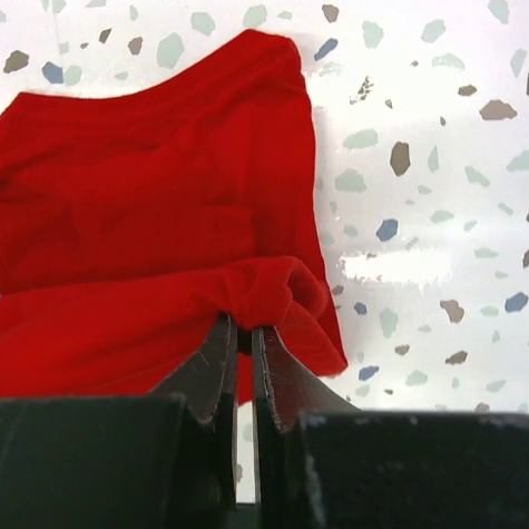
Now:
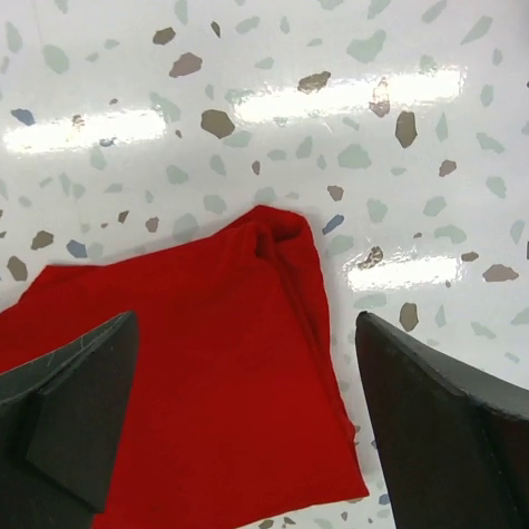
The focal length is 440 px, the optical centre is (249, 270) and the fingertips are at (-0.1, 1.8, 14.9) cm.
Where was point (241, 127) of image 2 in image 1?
out of view
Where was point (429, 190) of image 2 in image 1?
[428, 12]
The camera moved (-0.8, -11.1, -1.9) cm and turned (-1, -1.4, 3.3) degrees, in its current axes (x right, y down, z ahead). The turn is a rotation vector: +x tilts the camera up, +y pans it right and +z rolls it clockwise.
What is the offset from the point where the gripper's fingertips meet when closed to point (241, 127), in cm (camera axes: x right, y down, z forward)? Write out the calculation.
Same point in image 1: out of view, so can't triangulate
Estimated depth ~ 26.7 cm
Right of the camera = (x - centre x) * depth / focal length = (241 - 249) * 26.7 / 440 = -0.5 cm
Down from the camera = (y - centre y) * depth / focal length = (127 - 270) * 26.7 / 440 = -8.7 cm
From the fingertips = (right, down, depth) - fingertips = (-0.5, -8.7, 26.7) - (-0.1, 1.8, 14.9) = (-0.4, -10.5, 11.8) cm
If I closed now, would that point be between the fingertips? no
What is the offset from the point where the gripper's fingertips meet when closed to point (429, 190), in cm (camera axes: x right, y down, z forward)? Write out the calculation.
Same point in image 1: (428, 12)
Lens distortion: small
Without the rotation = (428, 12) rotated by (1, 1.4, -3.3) degrees = (427, -12)
Disparity in y = -12 - 190 = -202 px
Pixels from centre = -12 - 270 = -282 px
Depth = (focal length * move down - pixels from centre * move ahead) / disparity = (440 * (-11.1) - (-282) * (-1.9)) / (-202) = (-4884 - 535.8) / (-202) = -5419.8 / (-202) = 26.8 cm
Right of the camera = (x - centre x) * depth / focal length = (429 - 249) * 26.8 / 440 = 11.0 cm
Down from the camera = (y - centre y) * depth / focal length = (190 - 270) * 26.8 / 440 = -4.9 cm
From the fingertips = (right, down, depth) - fingertips = (11.0, -4.9, 26.8) - (-0.1, 1.8, 14.9) = (11.1, -6.7, 11.9) cm
If I closed now, would that point be between the fingertips? no
